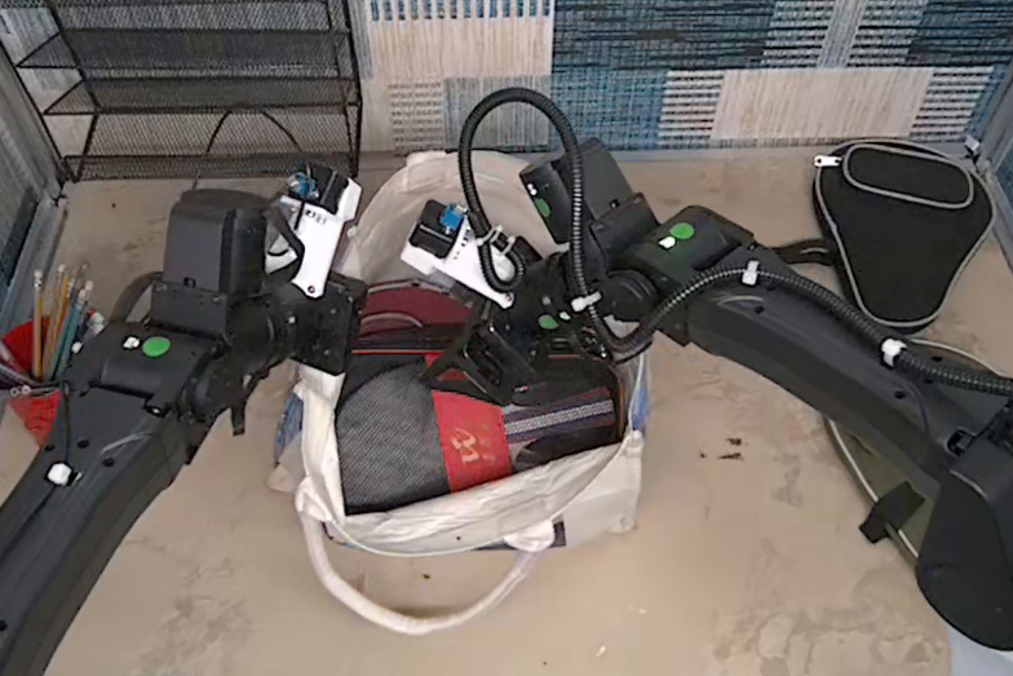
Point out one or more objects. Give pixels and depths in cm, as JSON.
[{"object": "black mesh shelf rack", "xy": [135, 26], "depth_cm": 111.5}]
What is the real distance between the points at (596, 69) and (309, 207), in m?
0.58
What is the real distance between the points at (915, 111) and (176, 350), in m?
1.01
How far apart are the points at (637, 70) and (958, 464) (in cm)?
76.7
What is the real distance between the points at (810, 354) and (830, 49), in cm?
70.9
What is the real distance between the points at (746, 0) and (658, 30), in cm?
10.2
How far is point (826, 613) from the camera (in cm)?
87.5
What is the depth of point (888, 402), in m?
0.52
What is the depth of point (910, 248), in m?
1.10
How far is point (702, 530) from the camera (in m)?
0.93
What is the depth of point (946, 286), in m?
1.06
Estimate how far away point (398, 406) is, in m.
0.86
